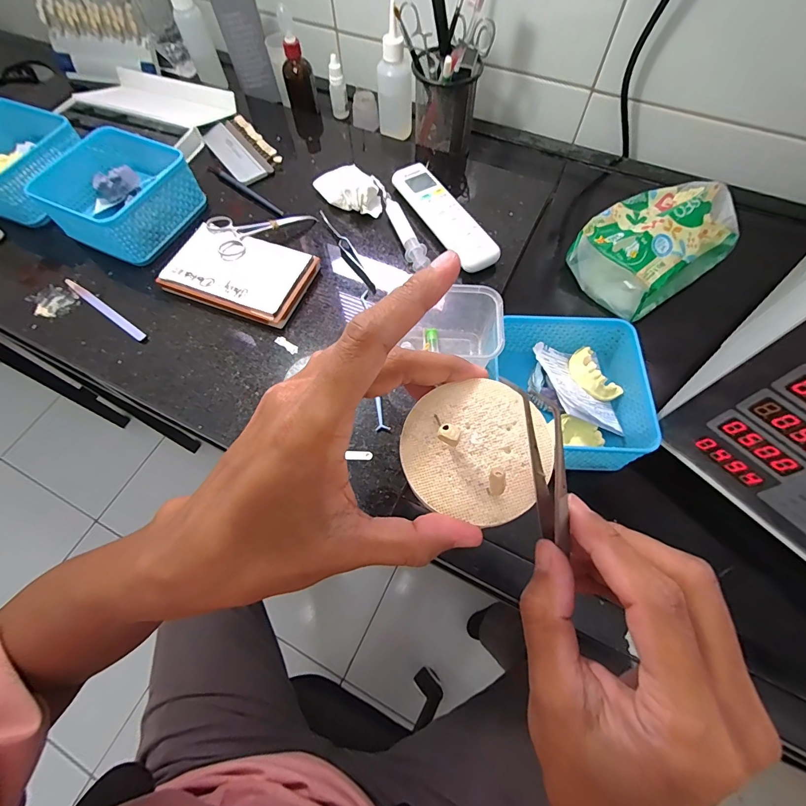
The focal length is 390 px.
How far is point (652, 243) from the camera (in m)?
0.420
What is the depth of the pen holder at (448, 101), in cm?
51.8
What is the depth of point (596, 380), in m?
0.357
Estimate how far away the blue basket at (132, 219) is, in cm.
45.8
